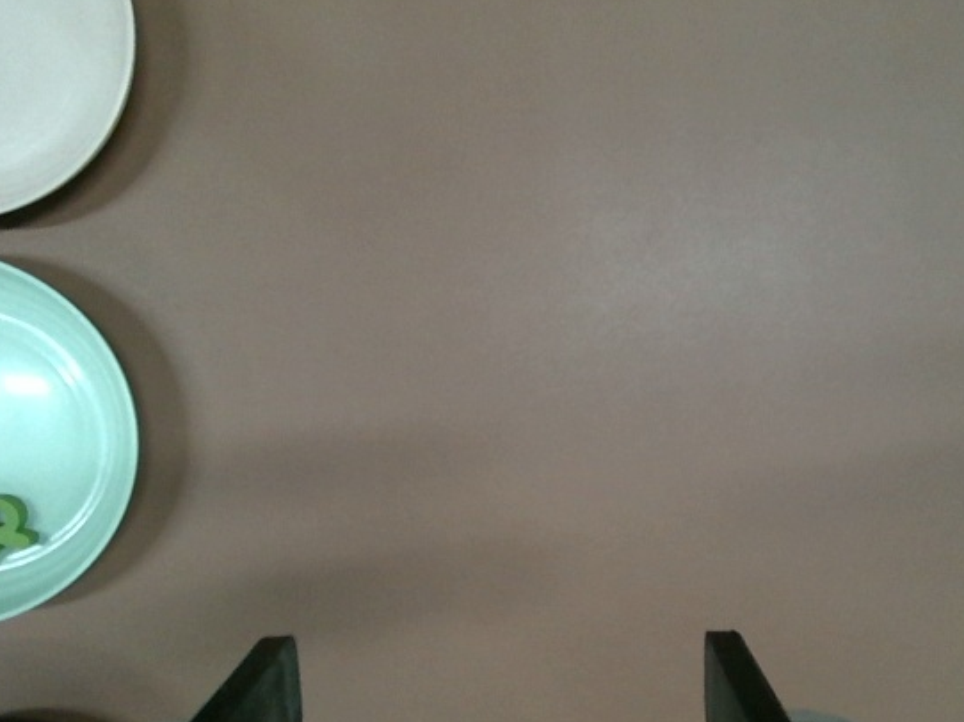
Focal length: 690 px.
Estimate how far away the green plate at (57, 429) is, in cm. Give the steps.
True span ≈ 15.9 cm
Edge pixels: (57, 294), (57, 591)
Span in pixels = 591 - 294 = 297 px
Depth = focal length * true span / span in pixels = 690 * 15.9 / 297 = 36.9 cm
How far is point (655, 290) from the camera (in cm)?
41.1
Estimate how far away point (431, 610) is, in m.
0.408
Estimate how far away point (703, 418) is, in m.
0.418
